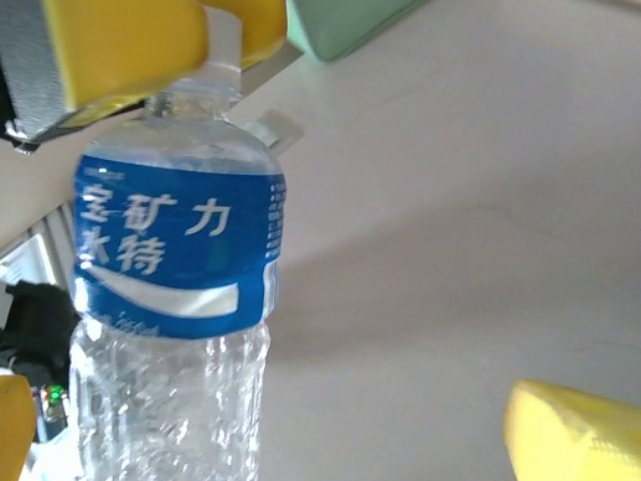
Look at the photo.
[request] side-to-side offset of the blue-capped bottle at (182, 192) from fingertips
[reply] Left 2.1 centimetres
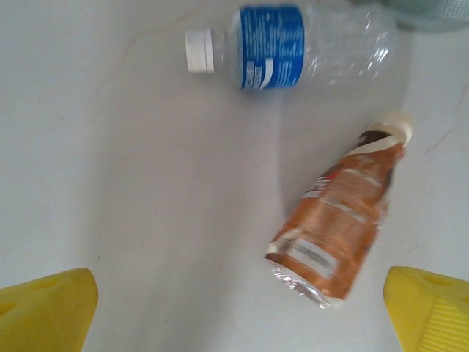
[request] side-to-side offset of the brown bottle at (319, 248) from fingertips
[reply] Right 5.1 centimetres
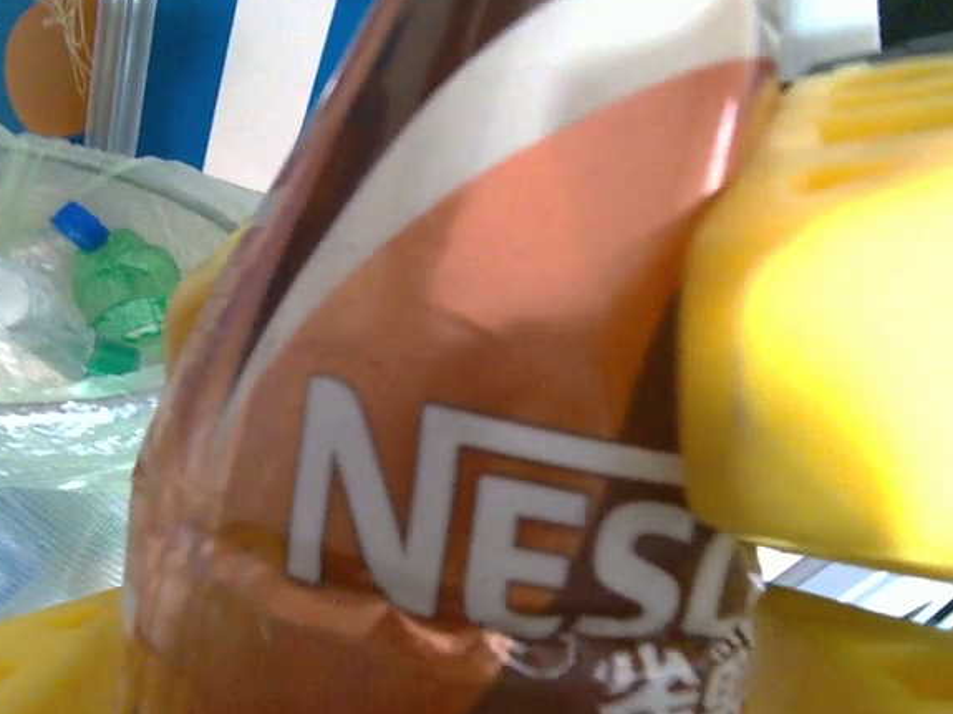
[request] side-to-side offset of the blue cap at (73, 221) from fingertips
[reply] Left 21.6 centimetres
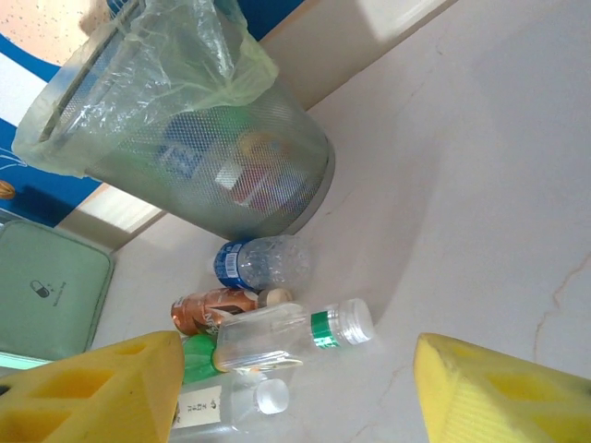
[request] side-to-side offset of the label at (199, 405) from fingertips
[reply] Left 10.0 centimetres
